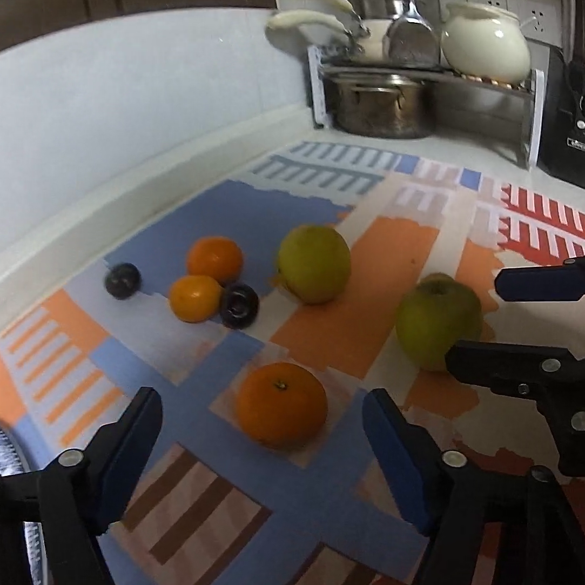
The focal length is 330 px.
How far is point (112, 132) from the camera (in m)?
0.30
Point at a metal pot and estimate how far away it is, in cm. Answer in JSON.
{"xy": [387, 106], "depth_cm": 44.1}
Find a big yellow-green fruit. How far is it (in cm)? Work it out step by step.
Pixel: (312, 254)
Opposite edges: (314, 225), (314, 303)
Apparent size = 303 - 225 = 78 px
Physical size ~ 4.9 cm
Distance = focal length * physical size / apparent size = 330 * 4.9 / 78 = 20.7 cm
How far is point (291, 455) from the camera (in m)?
0.14
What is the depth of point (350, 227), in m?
0.28
